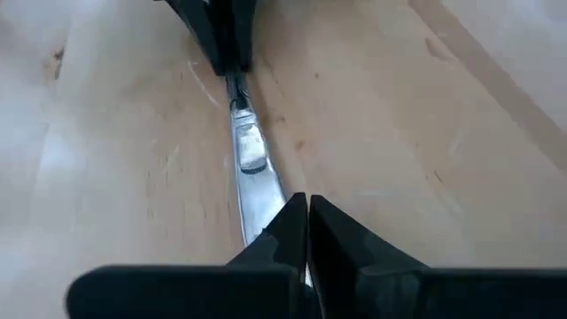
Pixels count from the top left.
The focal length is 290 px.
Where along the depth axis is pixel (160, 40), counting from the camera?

Approximately 17.7 cm

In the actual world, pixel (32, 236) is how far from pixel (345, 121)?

Approximately 14.4 cm

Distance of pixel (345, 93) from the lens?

Approximately 13.1 cm

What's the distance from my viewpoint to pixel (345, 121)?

Approximately 12.3 cm

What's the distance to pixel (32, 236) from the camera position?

Approximately 12.3 cm

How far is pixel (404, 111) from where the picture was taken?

Approximately 12.1 cm

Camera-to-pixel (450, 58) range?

Approximately 13.0 cm

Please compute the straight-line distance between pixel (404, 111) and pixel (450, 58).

Approximately 3.7 cm

